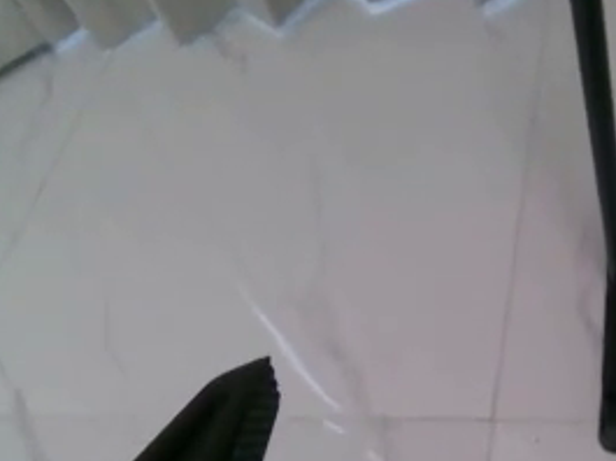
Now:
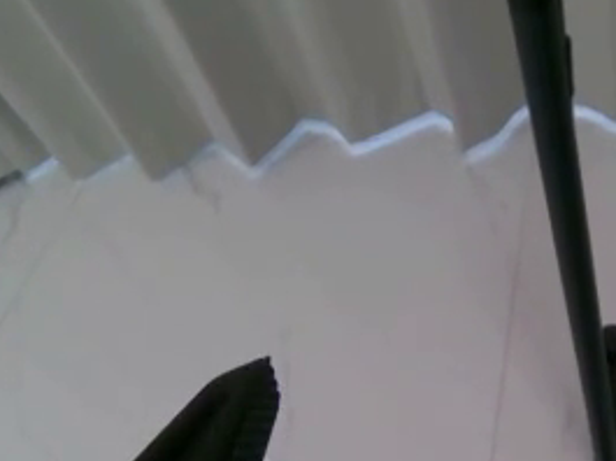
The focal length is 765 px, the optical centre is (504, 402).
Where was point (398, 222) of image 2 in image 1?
[418, 73]
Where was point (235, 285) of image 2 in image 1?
[266, 136]
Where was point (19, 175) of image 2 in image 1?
[48, 47]
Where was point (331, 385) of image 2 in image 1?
[360, 218]
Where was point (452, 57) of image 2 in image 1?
out of view
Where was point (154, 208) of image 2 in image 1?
[183, 71]
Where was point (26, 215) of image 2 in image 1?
[61, 83]
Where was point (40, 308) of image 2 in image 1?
[82, 165]
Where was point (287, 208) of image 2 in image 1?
[310, 65]
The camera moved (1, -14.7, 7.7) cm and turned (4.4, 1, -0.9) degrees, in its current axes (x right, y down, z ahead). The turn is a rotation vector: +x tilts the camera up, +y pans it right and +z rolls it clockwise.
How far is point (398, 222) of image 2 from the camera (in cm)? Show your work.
In image 1: (418, 73)
Lens distortion: small
Without the rotation = (418, 73) rotated by (-4.4, -1, 0.9) degrees = (412, 139)
Disparity in y = 139 - 222 = -83 px
Pixels from centre = 139 - 402 = -263 px
Depth = (focal length · move down - pixels from centre · move ahead) / disparity = (765 · (-14.7) - (-263) · 7.7) / (-83) = (-11245.5 - (-2025.1)) / (-83) = -9220.4 / (-83) = 111.1 cm
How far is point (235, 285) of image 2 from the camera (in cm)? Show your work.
In image 1: (266, 136)
Lens distortion: small
Without the rotation = (266, 136) rotated by (-4.4, -1, 0.9) degrees = (261, 195)
Disparity in y = 195 - 285 = -90 px
Pixels from centre = 195 - 402 = -207 px
Depth = (focal length · move down - pixels from centre · move ahead) / disparity = (765 · (-14.7) - (-207) · 7.7) / (-90) = (-11245.5 - (-1593.9)) / (-90) = -9651.6 / (-90) = 107.2 cm
